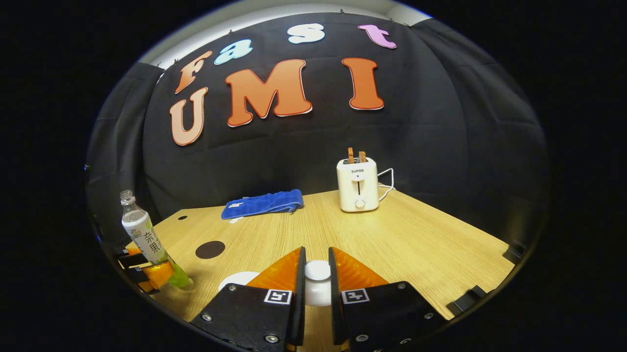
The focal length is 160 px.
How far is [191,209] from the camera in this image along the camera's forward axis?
76.7 centimetres

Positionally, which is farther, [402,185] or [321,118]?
[402,185]

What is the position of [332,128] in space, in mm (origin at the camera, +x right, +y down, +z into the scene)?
(83, -266, 676)

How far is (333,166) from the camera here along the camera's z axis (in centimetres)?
73.7

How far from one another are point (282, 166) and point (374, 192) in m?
0.438

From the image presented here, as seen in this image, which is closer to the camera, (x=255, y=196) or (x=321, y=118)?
(x=321, y=118)

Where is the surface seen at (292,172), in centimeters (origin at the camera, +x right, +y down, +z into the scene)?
(-10.3, -4.1, 73.4)

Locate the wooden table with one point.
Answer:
[421,244]

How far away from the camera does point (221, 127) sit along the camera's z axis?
0.633m

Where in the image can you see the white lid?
[317,270]

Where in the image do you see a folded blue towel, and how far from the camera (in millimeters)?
(262, 203), 665 millimeters

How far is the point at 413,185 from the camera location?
0.707 m

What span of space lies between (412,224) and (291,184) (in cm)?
56.3

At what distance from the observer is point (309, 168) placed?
0.734 meters

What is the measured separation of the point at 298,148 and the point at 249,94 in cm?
38.9

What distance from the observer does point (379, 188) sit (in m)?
0.698

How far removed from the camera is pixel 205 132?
62.9 cm

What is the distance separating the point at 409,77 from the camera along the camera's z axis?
542 millimetres

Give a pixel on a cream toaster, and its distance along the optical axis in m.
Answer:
(357,190), 0.474 m

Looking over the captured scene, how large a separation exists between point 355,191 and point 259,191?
0.488 meters

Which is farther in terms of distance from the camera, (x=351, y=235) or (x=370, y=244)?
(x=351, y=235)

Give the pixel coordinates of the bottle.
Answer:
(147, 239)

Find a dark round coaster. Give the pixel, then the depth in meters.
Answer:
(210, 249), 0.342 meters
